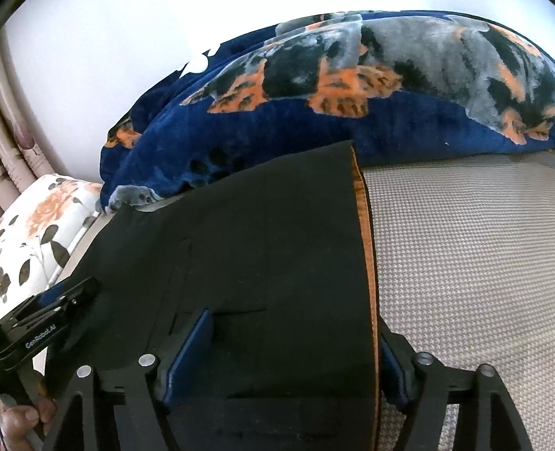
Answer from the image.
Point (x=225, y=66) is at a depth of 24 centimetres.
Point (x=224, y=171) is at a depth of 24 centimetres.
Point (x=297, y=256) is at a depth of 11 centimetres.
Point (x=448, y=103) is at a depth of 14 centimetres.
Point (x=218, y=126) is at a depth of 22 centimetres.
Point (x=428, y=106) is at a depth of 15 centimetres.
